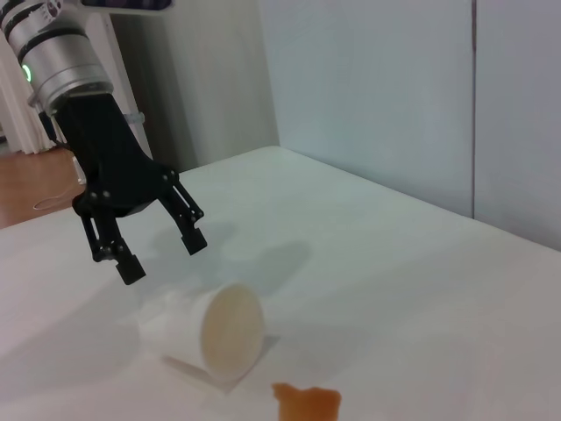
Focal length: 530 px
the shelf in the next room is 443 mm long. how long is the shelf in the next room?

443 mm

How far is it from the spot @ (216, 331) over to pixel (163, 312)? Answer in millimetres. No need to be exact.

The vector from the spot @ (216, 331) to pixel (163, 312) has a length of 48 mm.

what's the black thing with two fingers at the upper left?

it's a robot gripper on the end of an arm.

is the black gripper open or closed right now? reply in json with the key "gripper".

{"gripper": "open"}

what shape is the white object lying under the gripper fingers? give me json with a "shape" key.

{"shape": "cylinder"}

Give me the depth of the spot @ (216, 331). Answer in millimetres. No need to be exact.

In camera coordinates, the spot @ (216, 331) has a depth of 392 mm.

